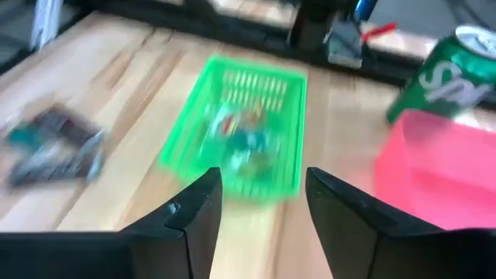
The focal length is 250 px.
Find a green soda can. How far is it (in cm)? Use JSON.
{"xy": [457, 70], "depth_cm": 23.5}
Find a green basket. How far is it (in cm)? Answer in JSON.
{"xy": [244, 127], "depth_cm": 27.2}
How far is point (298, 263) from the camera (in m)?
0.21
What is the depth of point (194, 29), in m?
0.40
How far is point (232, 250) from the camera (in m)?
0.21
